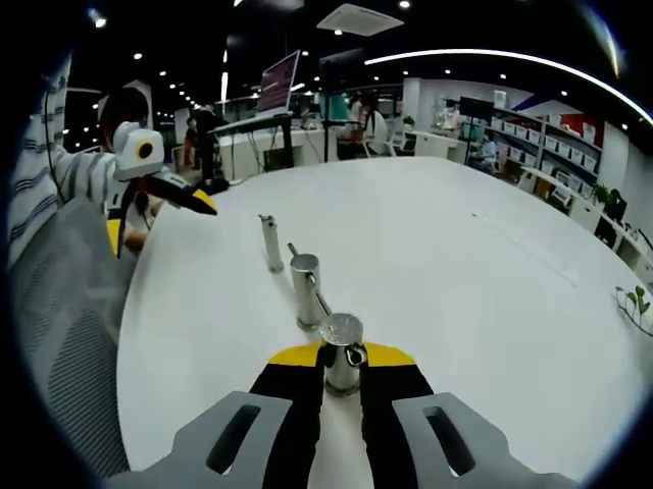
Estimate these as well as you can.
Q1. Is the surface at x=516, y=231 less than 80 cm from the camera?
(A) No
(B) Yes
A1. (B) Yes

Q2. depth from camera for the surface at x=517, y=189
(A) 33.4 cm
(B) 62.7 cm
A2. (B) 62.7 cm

Q3. What's the range from the camera to the surface at x=311, y=175?
(A) 98.1 cm
(B) 54.1 cm
(C) 323.0 cm
(D) 178.0 cm
A3. (B) 54.1 cm

Q4. Which is farther away in this picture, the surface at x=422, y=317 or the surface at x=245, y=92?
(A) the surface at x=245, y=92
(B) the surface at x=422, y=317
A4. (A) the surface at x=245, y=92

